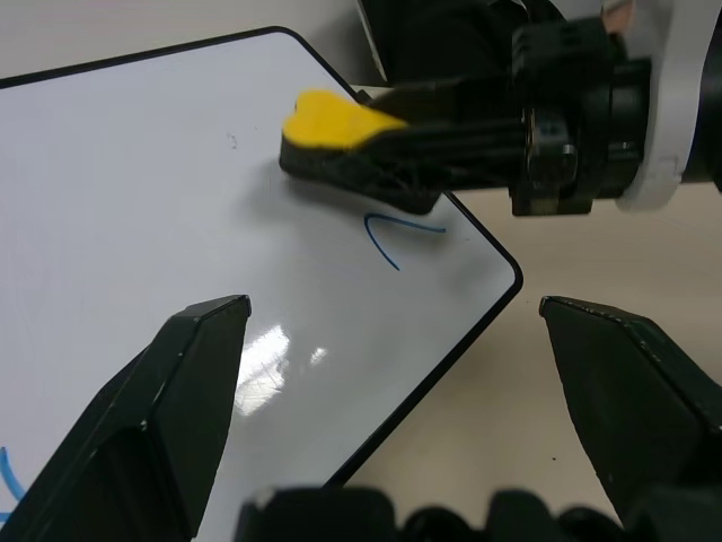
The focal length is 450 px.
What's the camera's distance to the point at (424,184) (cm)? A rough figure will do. approx. 16 cm
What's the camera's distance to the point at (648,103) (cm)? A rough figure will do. approx. 13 cm
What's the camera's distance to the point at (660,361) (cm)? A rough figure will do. approx. 7 cm
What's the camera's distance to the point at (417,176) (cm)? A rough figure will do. approx. 16 cm
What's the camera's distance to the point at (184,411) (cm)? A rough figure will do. approx. 7 cm
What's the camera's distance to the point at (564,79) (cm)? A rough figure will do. approx. 13 cm
